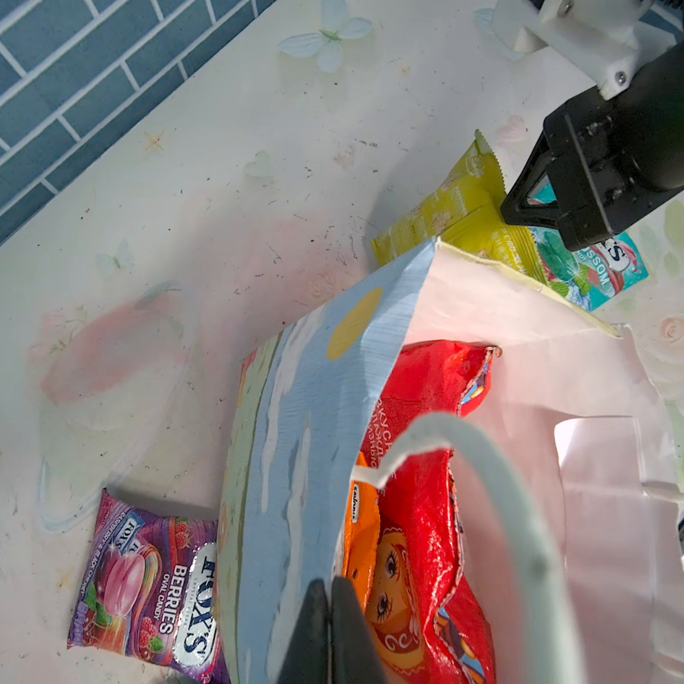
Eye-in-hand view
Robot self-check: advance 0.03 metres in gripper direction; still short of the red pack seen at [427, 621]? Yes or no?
Yes.
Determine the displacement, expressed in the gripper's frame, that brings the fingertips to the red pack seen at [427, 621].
54 millimetres to the right, then 108 millimetres down, then 62 millimetres forward.
